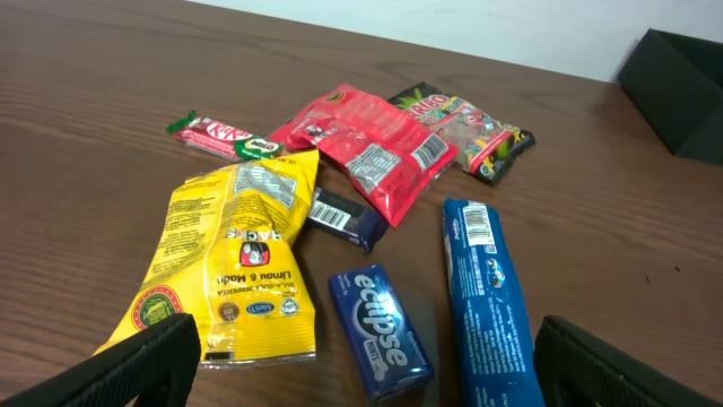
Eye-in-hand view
If the gripper always grabs whichever remaining object is closest to the camera, would it grab the red packet at (367, 149) earlier than the mints? no
If the mints were picked up and set down right beside the red packet at (367, 149), would it have moved mostly away from the camera or toward the camera? away from the camera
Which way should the gripper drift, right or left, to bump into the yellow bag at (240, 254)? left
Is it true that the part of the yellow bag at (240, 254) is anywhere but the right half of the image? yes
